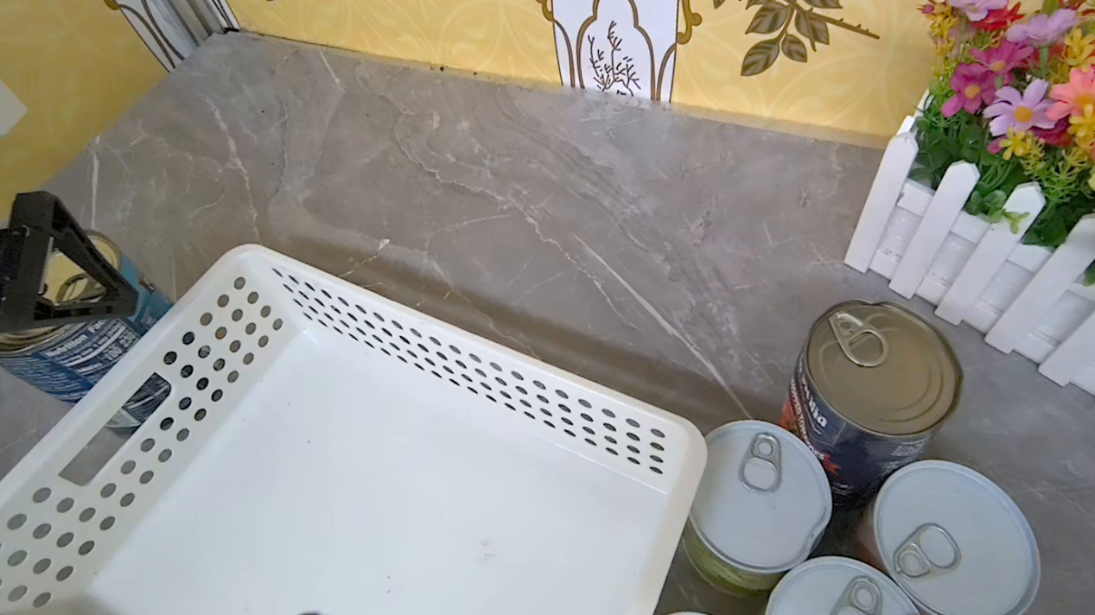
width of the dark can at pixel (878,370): 8.3 cm.
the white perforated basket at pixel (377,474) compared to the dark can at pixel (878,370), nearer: The dark can.
